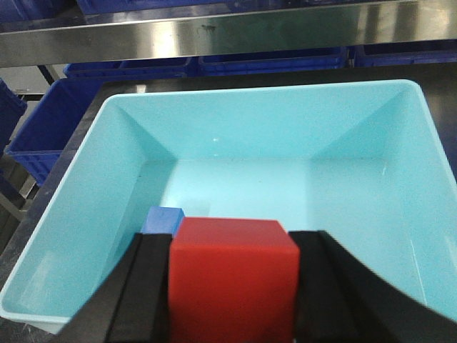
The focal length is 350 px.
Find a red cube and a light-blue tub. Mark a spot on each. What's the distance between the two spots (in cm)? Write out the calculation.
Red cube: pixel (233, 267), depth ~ 8.7 cm
Light-blue tub: pixel (345, 160), depth ~ 40.3 cm
Difference in the image plane ~ 13.3 cm
Depth difference = 40.3 - 8.7 = 31.6 cm
Distance = sqrt(difference in the image plane**2 + depth difference**2) = sqrt(13.3**2 + 31.6**2) = 34.3 cm
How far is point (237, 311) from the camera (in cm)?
9.1
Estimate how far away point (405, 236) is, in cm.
33.0
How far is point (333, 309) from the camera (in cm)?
7.5
